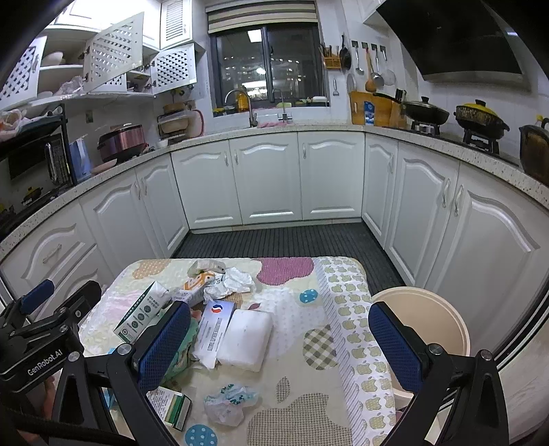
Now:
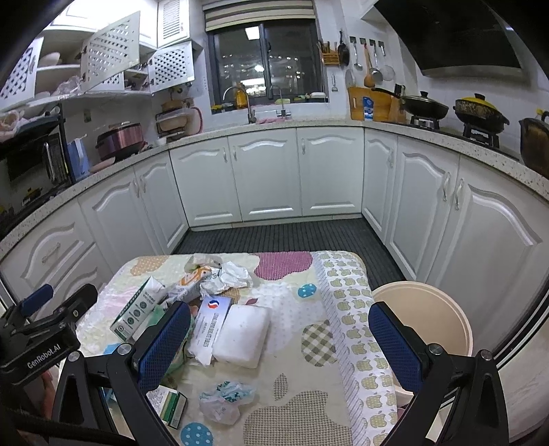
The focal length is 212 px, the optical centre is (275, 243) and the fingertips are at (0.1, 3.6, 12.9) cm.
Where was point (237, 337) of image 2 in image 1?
[241, 341]
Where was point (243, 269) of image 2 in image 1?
[247, 275]
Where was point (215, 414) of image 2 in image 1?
[220, 417]
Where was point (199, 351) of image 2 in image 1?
[203, 354]
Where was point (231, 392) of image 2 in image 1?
[235, 394]
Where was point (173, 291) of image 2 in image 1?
[177, 295]
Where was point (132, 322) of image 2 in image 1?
[137, 326]
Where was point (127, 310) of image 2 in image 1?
[131, 314]
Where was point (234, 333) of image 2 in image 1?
[237, 337]
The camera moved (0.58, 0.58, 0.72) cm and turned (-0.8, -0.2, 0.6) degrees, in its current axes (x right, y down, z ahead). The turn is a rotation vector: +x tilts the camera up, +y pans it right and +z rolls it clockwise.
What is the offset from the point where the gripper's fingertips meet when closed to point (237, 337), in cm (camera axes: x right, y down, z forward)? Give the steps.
In image 1: (241, 341)
Lens distortion: small
Without the rotation = (241, 341) rotated by (0.8, 0.2, -0.6) degrees = (243, 338)
Parallax in x = 243 − 237 = 6 px, too small to triangulate
Estimated depth ≈ 25.1 cm
Right of the camera ≈ -4.9 cm
Down from the camera ≈ 12.1 cm
Offset = (right, down, depth) − fingertips = (-4.9, 12.1, 25.1) − (0.1, 3.6, 12.9) = (-5.0, 8.5, 12.2) cm
Between the fingers? no
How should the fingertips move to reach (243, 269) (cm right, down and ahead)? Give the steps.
In image 1: (247, 275)
Lens distortion: small
Without the rotation = (247, 275) rotated by (0.8, 0.2, -0.6) degrees = (248, 272)
Parallax in x = 248 − 243 = 5 px, too small to triangulate
Estimated depth ≈ 34.4 cm
Right of the camera = (x − centre x) × depth ÷ focal length = (243 − 275) × 34.4 ÷ 212 = -5.2 cm
Down from the camera = (y − centre y) × depth ÷ focal length = (269 − 243) × 34.4 ÷ 212 = 4.2 cm
Offset = (right, down, depth) − fingertips = (-5.2, 4.2, 34.4) − (0.1, 3.6, 12.9) = (-5.3, 0.6, 21.5) cm
Between the fingers? no
